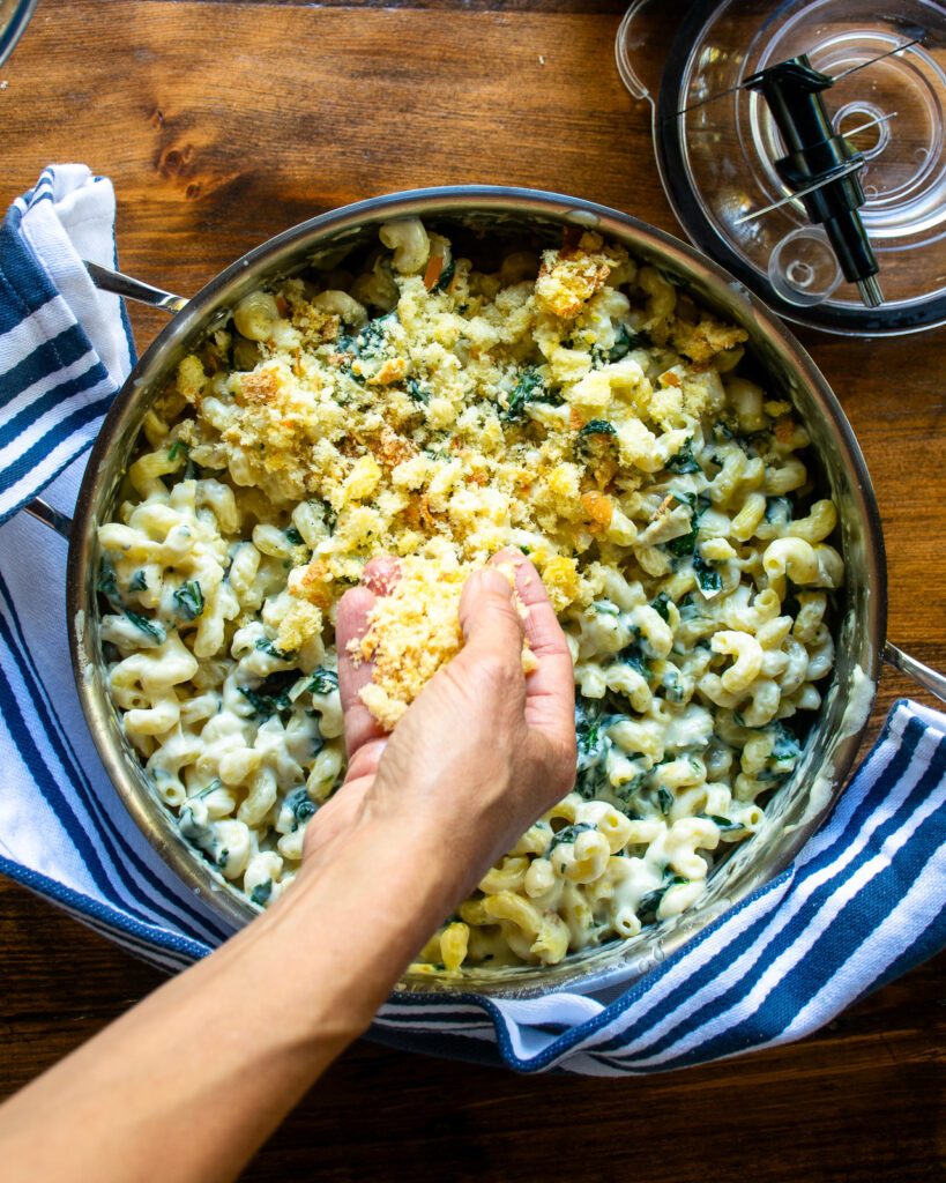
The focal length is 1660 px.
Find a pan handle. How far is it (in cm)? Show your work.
Pixel: (128, 292)
Edge pixels: (47, 525), (138, 281)
Size in the image = sqrt((138 - 47)^2 + (525 - 281)^2) = 260 px
Physical size: about 9.5 cm
Depth = focal length * physical size / size in the image = 1660 * 9.5 / 260 = 60.7 cm
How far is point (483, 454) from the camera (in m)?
0.626
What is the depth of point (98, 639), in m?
0.607
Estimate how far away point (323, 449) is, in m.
0.611
